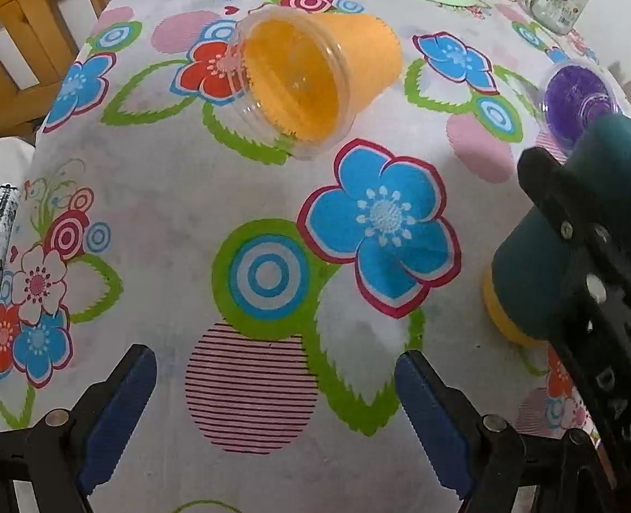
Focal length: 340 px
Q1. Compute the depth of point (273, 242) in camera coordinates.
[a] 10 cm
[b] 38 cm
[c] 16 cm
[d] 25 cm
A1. c

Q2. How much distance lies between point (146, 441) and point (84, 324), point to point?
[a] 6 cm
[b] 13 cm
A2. a

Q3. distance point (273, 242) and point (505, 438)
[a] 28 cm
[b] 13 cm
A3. b

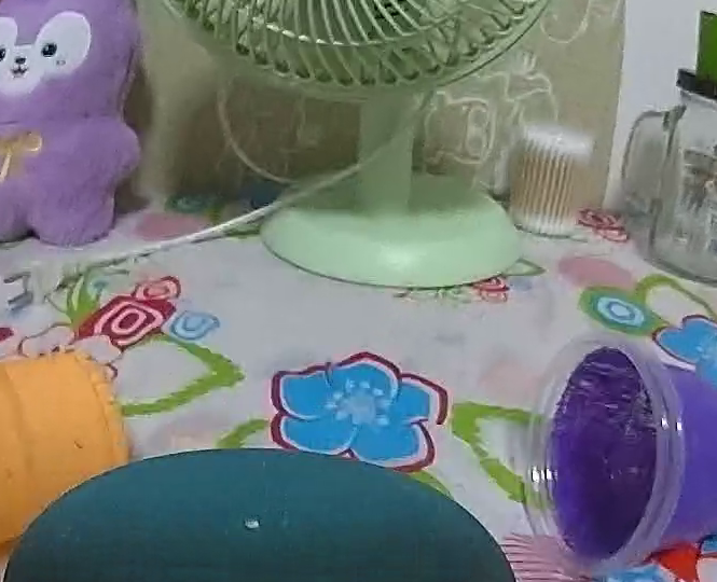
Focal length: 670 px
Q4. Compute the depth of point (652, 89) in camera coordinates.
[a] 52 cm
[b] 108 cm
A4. a

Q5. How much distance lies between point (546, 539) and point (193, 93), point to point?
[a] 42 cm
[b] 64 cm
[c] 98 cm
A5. a

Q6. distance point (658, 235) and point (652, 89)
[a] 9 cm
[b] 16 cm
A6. b

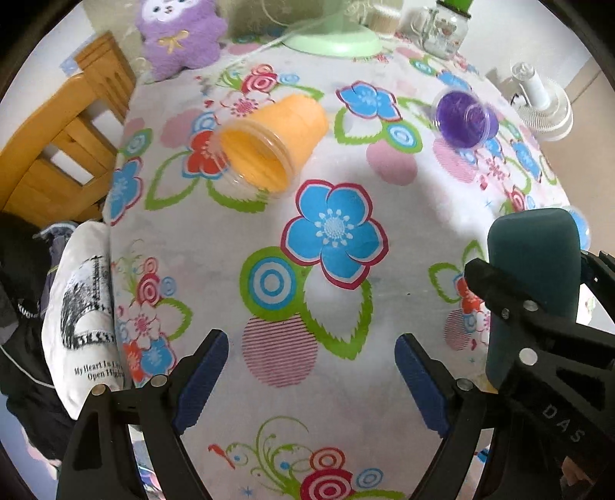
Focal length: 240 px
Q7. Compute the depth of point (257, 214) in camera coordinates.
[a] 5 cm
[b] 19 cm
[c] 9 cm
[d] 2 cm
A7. b

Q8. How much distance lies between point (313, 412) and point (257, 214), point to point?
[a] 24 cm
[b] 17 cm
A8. b

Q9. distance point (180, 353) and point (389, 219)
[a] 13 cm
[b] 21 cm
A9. b

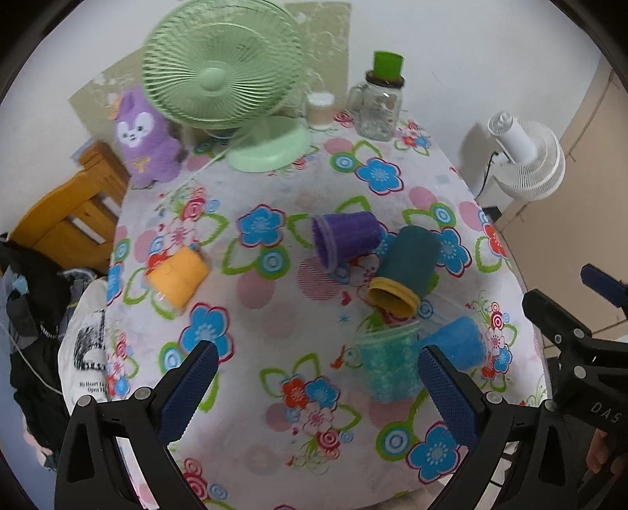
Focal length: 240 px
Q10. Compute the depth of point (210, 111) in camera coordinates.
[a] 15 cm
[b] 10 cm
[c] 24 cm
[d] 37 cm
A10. c

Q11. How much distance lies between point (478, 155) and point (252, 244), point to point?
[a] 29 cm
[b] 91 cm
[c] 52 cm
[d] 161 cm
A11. b

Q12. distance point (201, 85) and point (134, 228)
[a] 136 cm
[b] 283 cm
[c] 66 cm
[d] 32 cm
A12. d

